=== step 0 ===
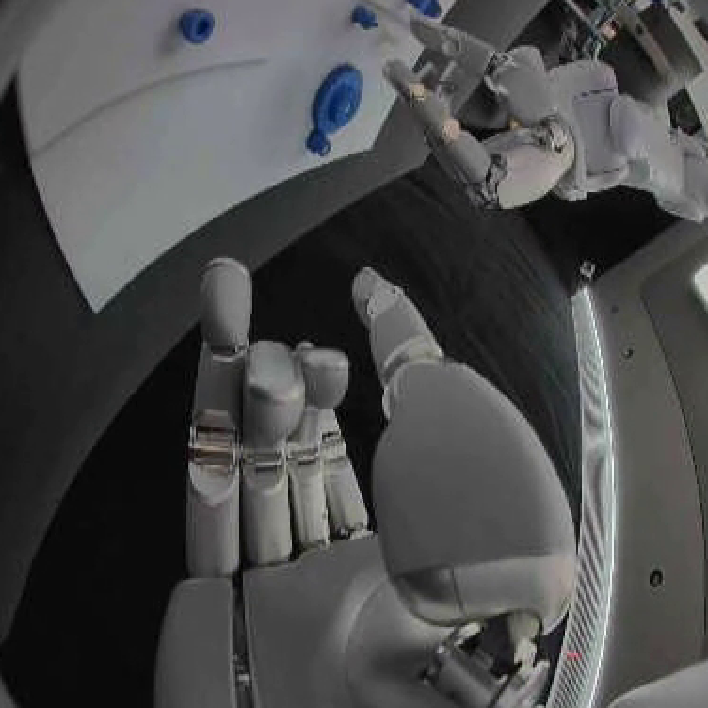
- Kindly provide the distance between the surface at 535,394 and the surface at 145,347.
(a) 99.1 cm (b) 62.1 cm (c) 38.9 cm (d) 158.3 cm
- (d)
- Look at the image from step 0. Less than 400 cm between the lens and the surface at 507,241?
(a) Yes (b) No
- (a)
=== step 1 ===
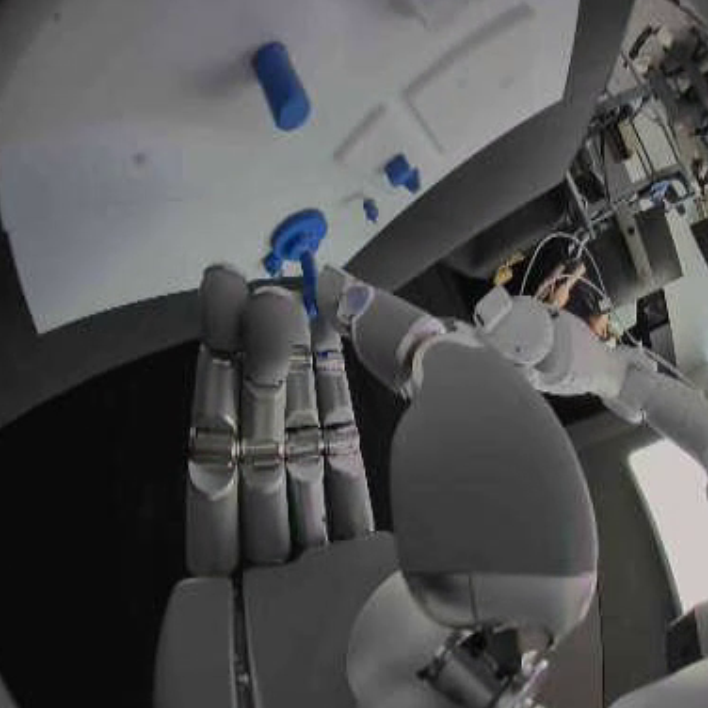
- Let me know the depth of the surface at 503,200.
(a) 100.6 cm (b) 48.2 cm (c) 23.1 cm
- (b)
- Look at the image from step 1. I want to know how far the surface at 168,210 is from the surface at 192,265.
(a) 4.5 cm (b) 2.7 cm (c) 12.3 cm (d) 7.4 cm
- (d)
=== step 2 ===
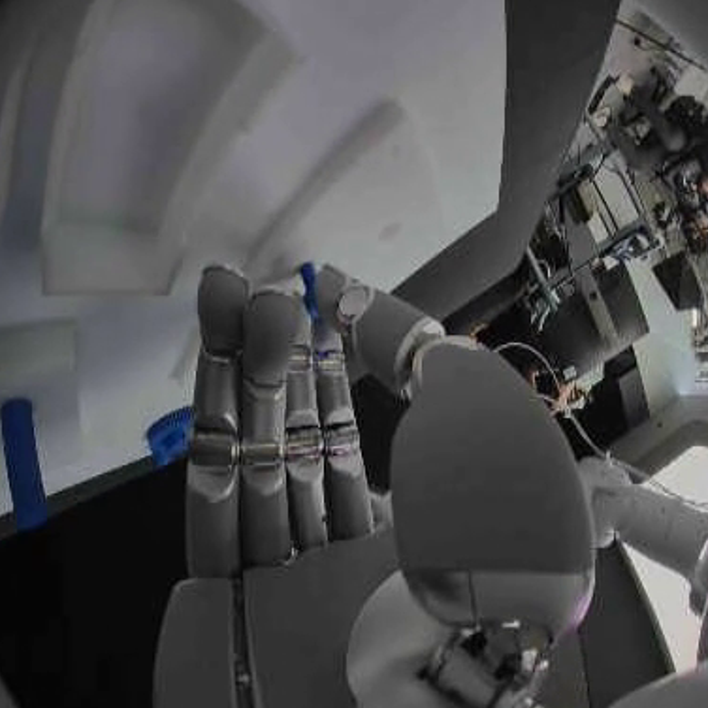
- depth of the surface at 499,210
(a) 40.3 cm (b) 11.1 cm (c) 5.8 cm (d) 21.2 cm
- (d)
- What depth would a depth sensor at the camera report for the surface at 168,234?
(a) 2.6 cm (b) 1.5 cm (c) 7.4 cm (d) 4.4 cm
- (c)
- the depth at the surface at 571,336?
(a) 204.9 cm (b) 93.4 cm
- (b)
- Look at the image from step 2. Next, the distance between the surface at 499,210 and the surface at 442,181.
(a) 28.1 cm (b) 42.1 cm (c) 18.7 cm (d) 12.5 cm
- (d)
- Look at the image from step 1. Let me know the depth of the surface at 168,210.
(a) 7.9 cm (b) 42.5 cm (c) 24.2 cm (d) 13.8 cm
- (d)
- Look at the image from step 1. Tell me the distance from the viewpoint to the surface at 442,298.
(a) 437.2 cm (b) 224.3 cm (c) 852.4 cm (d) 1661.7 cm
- (b)
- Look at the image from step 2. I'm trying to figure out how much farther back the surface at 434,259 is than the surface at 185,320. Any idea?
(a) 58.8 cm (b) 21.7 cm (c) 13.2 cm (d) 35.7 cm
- (c)
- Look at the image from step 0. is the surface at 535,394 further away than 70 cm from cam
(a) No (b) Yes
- (b)
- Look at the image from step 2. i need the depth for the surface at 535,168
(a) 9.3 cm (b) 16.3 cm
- (b)
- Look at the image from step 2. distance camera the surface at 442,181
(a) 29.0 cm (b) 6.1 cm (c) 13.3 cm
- (c)
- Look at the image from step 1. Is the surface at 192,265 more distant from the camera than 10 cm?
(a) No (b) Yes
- (b)
